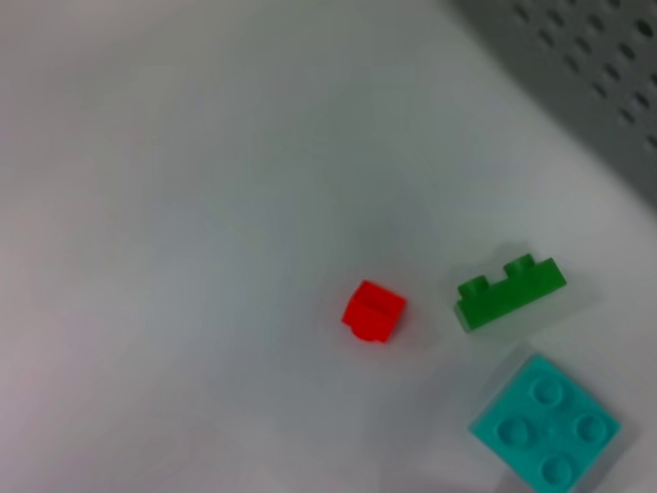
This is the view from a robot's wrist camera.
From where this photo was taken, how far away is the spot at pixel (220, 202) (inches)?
Approx. 8.6 inches.
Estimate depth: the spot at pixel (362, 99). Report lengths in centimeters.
Approx. 22.2 centimeters.
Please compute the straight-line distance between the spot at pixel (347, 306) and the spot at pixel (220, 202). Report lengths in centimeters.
Approx. 6.1 centimeters.
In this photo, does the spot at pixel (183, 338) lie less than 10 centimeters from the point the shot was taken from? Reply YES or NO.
NO.
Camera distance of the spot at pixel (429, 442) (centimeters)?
Approx. 20.0 centimeters.
